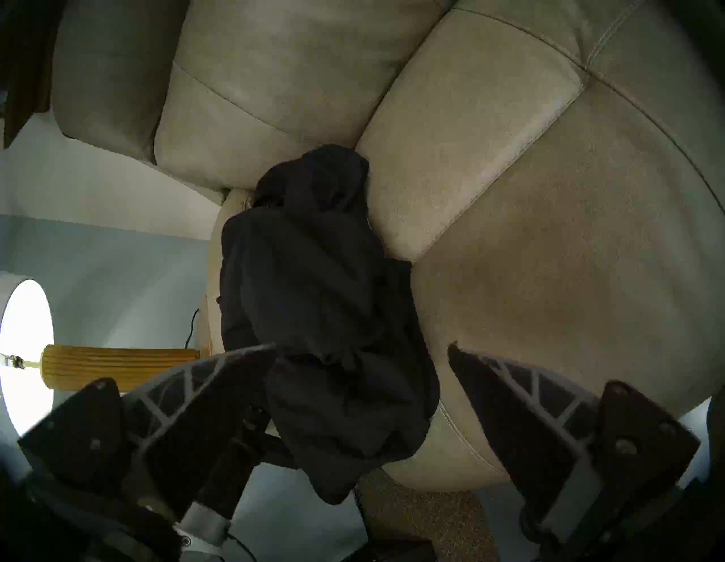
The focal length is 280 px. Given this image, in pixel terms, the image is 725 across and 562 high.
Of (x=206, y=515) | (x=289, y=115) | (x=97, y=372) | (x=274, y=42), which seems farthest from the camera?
(x=97, y=372)

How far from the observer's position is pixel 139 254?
3.944ft

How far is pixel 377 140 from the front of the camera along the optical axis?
1.374ft

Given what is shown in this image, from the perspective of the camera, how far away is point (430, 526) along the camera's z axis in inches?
30.90

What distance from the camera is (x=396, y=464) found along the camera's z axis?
32.6 cm

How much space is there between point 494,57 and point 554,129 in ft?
0.372

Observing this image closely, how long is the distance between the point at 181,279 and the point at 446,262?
4.475 feet

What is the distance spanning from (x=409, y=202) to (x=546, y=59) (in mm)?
201

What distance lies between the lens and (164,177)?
3.573 ft

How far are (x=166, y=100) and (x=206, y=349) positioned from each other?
1.817ft

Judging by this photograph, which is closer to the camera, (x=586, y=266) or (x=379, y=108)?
(x=586, y=266)

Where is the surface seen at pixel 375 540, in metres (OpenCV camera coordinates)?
(0.069, 1.098, 0.965)

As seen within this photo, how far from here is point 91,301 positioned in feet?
3.175

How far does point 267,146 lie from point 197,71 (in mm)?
170

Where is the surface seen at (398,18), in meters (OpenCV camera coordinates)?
(0.057, -0.361, 0.332)

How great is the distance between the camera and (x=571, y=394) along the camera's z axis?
66mm

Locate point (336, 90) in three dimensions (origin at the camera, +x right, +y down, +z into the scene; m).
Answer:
(-0.035, -0.291, 0.409)

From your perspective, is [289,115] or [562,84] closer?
[562,84]

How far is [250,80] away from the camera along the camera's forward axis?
0.385m

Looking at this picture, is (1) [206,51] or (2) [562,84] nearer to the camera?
(2) [562,84]

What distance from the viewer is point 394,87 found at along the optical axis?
1.344 ft

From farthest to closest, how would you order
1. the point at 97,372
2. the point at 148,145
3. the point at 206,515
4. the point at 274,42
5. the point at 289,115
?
the point at 97,372
the point at 148,145
the point at 289,115
the point at 274,42
the point at 206,515

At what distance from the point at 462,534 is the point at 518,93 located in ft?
3.529
